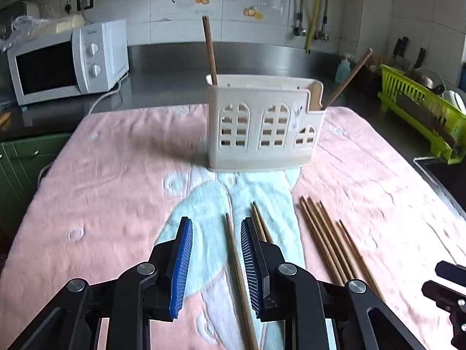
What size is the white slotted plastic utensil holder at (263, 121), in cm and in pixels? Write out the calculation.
True size ≈ 15.8 cm
Edge pixels: (266, 75), (266, 170)
Size in the image = 170 - 75 = 95 px
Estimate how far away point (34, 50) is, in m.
0.568
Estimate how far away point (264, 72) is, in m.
1.035
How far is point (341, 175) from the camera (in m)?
0.389
